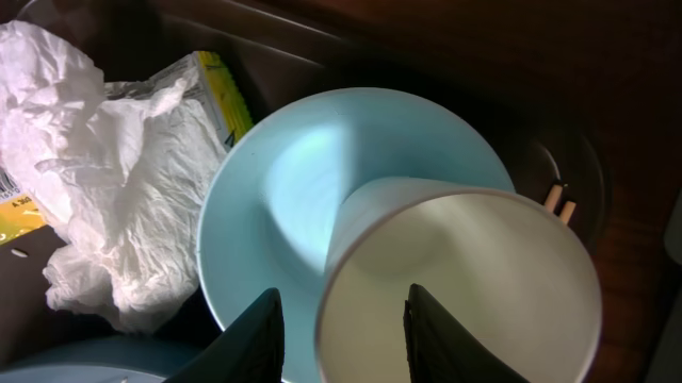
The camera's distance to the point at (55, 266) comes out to 14.7 centimetres.
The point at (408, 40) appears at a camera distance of 16.2 centimetres.
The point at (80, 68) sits 11.9 centimetres from the camera.
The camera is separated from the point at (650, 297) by 18.9 centimetres.
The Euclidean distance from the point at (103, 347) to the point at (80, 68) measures 11.1 centimetres.
